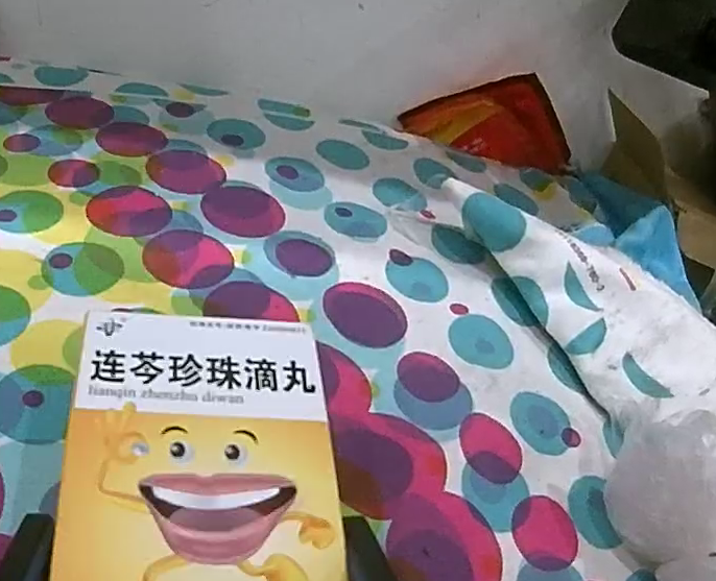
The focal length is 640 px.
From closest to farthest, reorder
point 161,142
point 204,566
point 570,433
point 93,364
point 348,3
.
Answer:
point 204,566 < point 93,364 < point 570,433 < point 161,142 < point 348,3

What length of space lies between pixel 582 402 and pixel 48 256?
18.2 cm

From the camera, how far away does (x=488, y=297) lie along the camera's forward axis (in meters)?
0.236

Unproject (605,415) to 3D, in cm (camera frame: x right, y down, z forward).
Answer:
(8.9, 4.1, 21.2)

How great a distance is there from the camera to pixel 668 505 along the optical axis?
6.03 inches

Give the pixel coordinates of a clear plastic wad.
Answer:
(706,526)

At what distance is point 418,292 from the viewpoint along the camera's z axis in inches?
8.79

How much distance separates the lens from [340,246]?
22.8cm

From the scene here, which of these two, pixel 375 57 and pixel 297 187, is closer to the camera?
pixel 297 187

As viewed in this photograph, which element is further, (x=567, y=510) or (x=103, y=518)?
(x=567, y=510)

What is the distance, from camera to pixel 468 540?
0.154m

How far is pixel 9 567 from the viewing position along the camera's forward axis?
0.276ft

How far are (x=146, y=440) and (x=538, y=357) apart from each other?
0.491 feet

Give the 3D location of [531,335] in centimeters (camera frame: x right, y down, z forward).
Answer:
(6.4, 1.5, 22.9)

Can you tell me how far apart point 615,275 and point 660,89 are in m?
0.163

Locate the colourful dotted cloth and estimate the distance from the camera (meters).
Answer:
(205, 182), 0.232 meters

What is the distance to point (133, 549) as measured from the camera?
96 millimetres

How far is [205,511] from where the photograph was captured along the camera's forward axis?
105 mm

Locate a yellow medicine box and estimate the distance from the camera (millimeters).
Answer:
(205, 505), 106 millimeters

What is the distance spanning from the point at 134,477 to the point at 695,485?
139 millimetres
